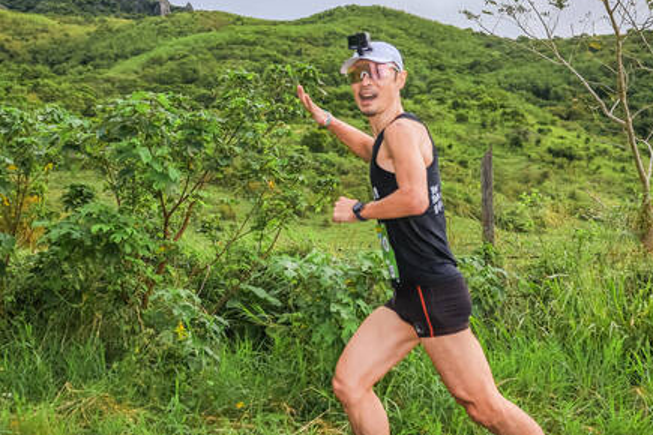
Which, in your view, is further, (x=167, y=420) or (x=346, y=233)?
(x=346, y=233)

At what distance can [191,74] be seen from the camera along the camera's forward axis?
32953 mm

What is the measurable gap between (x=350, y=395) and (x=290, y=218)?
101 inches

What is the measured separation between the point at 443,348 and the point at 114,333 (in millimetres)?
2823

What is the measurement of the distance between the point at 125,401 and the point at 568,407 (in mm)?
2638

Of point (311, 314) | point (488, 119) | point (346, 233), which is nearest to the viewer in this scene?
point (311, 314)

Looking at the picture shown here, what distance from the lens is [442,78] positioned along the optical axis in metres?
44.7

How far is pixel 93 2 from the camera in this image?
61.7m

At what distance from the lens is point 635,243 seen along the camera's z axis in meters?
7.09

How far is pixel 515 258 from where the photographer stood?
657 cm

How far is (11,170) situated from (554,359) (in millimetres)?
4063

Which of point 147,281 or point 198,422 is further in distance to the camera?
point 147,281

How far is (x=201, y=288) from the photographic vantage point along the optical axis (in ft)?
17.9

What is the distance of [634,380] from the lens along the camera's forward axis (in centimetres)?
489

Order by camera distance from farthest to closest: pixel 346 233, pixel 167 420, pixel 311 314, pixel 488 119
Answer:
pixel 488 119
pixel 346 233
pixel 311 314
pixel 167 420

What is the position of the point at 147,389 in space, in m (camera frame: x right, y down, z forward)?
(-1.10, 1.06, 4.51)

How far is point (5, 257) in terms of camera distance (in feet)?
16.5

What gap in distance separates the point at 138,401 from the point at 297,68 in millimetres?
2435

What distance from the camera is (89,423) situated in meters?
4.12

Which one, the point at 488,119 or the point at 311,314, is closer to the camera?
the point at 311,314

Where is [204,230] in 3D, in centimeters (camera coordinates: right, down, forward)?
(-94, 10, 564)

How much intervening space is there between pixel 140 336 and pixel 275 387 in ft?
3.20

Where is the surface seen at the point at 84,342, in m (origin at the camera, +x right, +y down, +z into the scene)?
(-1.64, 0.85, 4.95)
